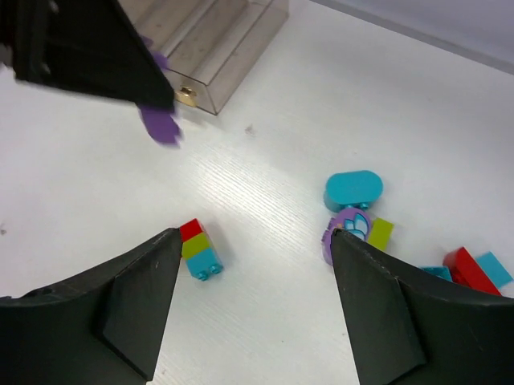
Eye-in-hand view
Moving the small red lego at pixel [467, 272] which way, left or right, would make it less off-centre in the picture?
left
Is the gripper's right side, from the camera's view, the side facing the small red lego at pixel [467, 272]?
yes
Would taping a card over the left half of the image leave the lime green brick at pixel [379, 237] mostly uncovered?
yes
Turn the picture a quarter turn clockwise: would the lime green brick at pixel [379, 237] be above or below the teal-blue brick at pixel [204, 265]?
below
